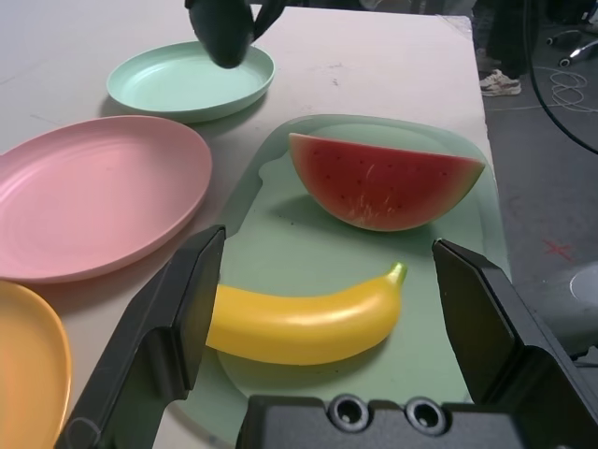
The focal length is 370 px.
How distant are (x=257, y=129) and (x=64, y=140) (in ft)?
0.590

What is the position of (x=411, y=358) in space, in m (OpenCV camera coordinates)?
(0.064, 0.074, 0.207)

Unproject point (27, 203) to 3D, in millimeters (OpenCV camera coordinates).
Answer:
(-221, -19, 299)

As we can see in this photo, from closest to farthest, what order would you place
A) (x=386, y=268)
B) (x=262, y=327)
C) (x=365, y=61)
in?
(x=262, y=327), (x=386, y=268), (x=365, y=61)

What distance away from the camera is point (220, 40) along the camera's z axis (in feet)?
1.031

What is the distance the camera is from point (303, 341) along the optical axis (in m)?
0.177

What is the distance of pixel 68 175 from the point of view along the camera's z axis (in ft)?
1.066

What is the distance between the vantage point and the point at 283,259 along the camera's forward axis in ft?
0.855

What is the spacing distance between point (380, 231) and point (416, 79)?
272mm

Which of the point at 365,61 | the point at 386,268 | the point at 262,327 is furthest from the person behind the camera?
the point at 365,61

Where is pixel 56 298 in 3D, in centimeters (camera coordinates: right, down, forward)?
(-16.1, 4.8, 24.3)

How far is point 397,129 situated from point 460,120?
2.76 inches

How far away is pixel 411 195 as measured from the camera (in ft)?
0.772

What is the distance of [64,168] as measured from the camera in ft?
1.086

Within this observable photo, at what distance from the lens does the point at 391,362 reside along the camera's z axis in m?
0.207

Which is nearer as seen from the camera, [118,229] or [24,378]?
[24,378]

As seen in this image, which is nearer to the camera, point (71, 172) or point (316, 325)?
point (316, 325)

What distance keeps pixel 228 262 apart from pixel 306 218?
7.0 centimetres

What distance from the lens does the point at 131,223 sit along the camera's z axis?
0.282 meters

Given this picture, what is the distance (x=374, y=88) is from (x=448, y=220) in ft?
0.745

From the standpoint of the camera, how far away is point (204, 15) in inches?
12.24

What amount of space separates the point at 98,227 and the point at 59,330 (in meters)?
0.091

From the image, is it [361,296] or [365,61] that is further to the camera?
[365,61]
